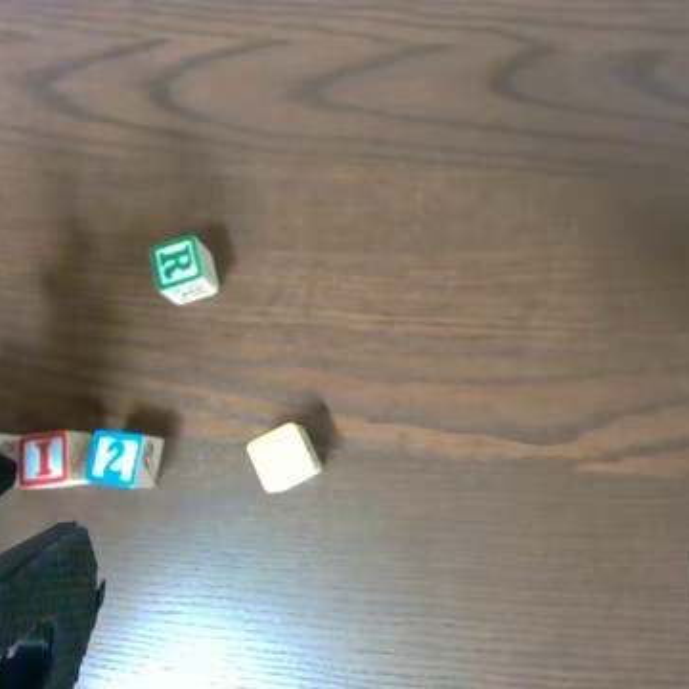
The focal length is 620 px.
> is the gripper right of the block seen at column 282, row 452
yep
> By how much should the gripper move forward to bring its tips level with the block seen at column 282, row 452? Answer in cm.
21.9
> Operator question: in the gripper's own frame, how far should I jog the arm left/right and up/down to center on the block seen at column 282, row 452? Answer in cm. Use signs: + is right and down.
-6.1, 13.0
